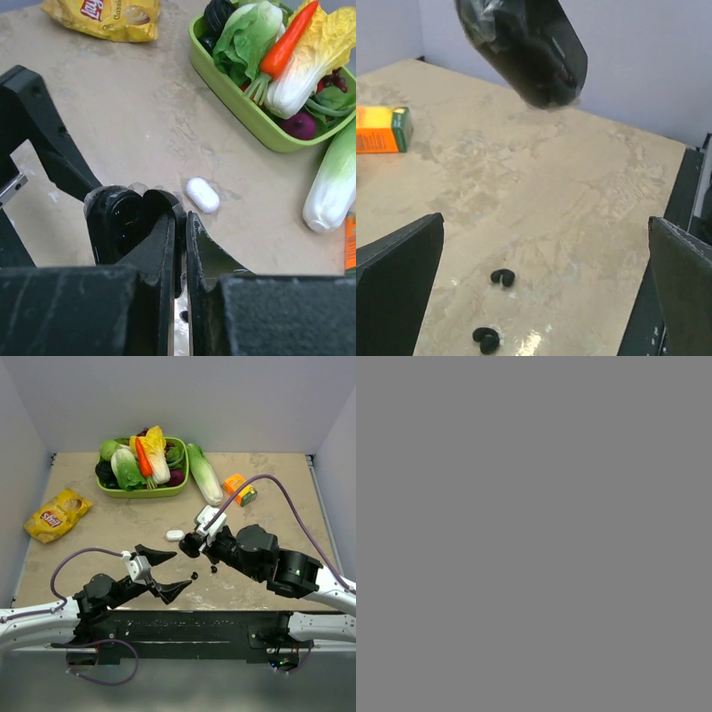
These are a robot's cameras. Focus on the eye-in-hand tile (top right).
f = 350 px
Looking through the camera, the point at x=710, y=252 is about 97 mm away.
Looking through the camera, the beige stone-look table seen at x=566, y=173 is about 560 mm away.
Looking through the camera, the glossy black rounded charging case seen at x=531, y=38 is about 106 mm away.
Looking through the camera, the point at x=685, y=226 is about 484 mm away.
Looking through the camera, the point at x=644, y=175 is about 570 mm away.
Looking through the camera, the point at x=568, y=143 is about 628 mm away.
